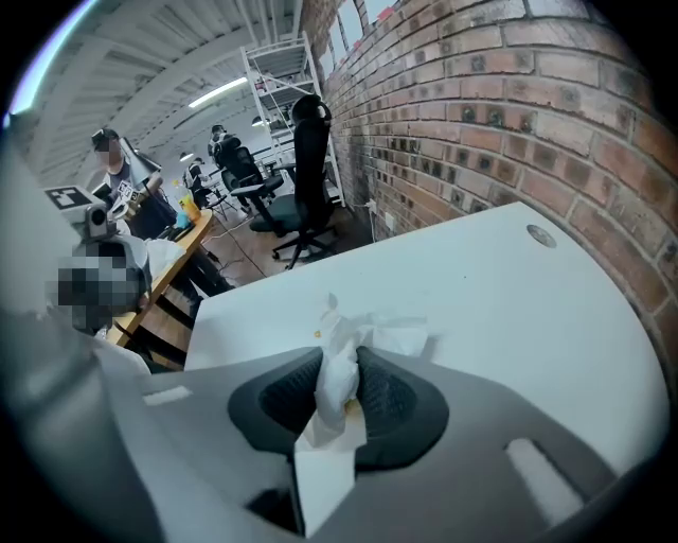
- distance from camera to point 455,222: 19.6 centimeters
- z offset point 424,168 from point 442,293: 34.9 centimeters
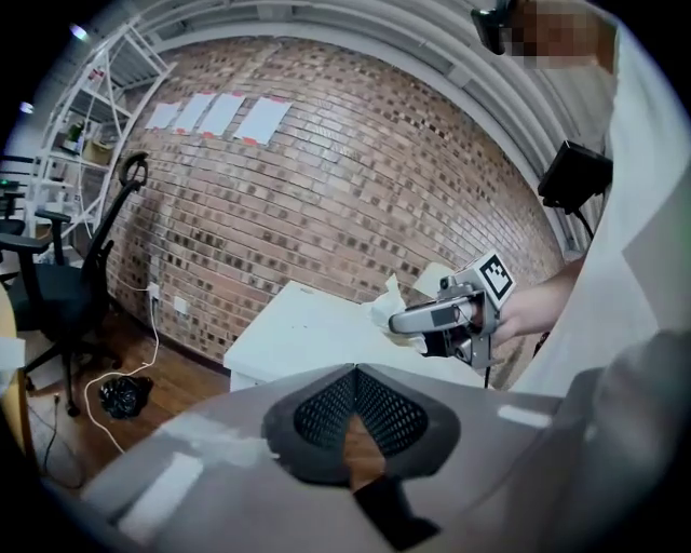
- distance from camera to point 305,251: 78.5 centimeters
